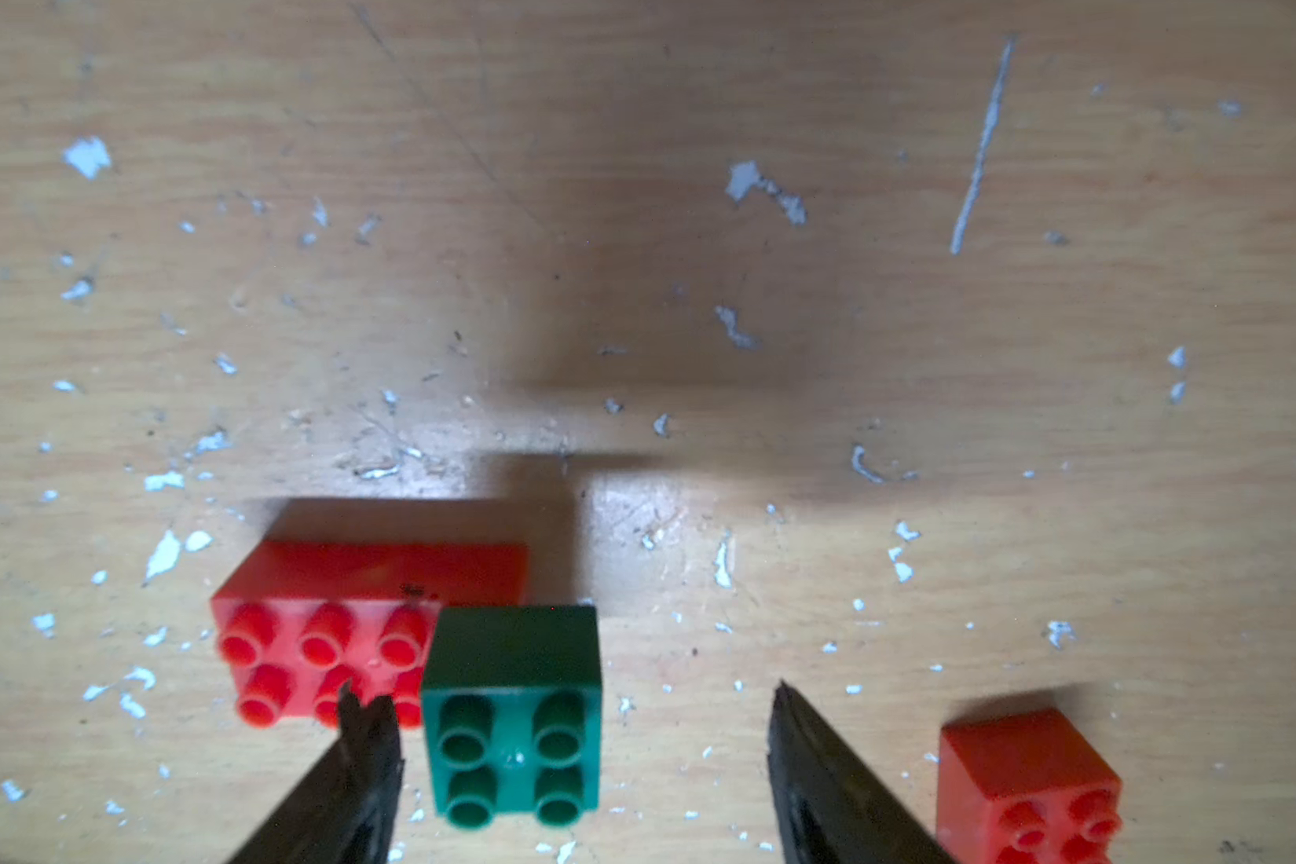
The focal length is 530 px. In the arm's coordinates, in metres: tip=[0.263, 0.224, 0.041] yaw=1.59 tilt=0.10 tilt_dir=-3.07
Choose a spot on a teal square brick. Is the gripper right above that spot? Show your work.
Teal square brick: at (512, 693)
Going straight down, the gripper lands at: (575, 721)
Gap right in the image ≈ -0.010 m
Gap up in the image ≈ 0.018 m
Image right, in the arm's axes = (cos(yaw), sin(yaw)) = (cos(1.59), sin(1.59)) = (-0.019, 1.000)
Image up, in the arm's axes = (-sin(yaw), cos(yaw)) = (-1.000, -0.019)
Move = gap right × image right + gap up × image up = -0.010 × (-0.019, 1.000) + 0.018 × (-1.000, -0.019) = (-0.018, -0.010) m
New position = tip + move = (0.263, 0.224) + (-0.018, -0.010) = (0.245, 0.214) m
Length of the move = √((-0.018)² + (-0.010)²) = 0.021 m
Lined up (within 0.02 m)? 0.021 ≥ 0.02, so no
